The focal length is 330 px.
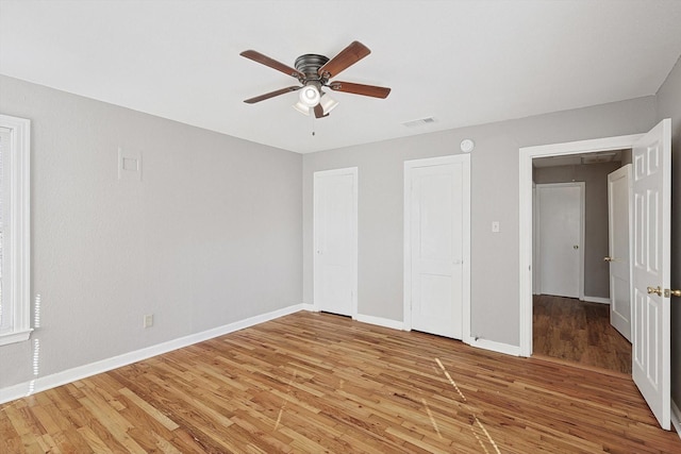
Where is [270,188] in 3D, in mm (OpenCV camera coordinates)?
(-1047, -575, 4945)

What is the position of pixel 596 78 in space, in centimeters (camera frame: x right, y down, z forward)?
(203, -118, 262)

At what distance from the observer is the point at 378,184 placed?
4.66 meters

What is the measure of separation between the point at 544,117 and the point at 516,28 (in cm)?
184

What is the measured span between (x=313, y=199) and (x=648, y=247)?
4046 millimetres

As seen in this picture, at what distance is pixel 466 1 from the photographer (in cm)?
173

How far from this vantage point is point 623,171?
4.07 meters

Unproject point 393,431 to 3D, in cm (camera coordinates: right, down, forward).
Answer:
(36, 139, 225)

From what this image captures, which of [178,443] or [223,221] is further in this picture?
[223,221]

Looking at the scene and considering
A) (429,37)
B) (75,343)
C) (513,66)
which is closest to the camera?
(429,37)

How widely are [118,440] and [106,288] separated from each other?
5.05ft

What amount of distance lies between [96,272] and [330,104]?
270cm

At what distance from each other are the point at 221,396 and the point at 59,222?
6.80 feet

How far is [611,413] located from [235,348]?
11.4ft

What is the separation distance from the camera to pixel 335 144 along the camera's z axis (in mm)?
4816

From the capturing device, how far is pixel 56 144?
113 inches

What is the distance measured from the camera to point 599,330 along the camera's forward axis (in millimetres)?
4336

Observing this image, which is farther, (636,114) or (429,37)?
(636,114)

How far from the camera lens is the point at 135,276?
11.2 feet

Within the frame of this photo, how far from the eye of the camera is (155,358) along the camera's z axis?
348 centimetres

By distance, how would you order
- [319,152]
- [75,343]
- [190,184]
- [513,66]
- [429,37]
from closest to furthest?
[429,37] < [513,66] < [75,343] < [190,184] < [319,152]

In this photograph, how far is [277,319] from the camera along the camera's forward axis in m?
4.92

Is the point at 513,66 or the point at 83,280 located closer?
the point at 513,66
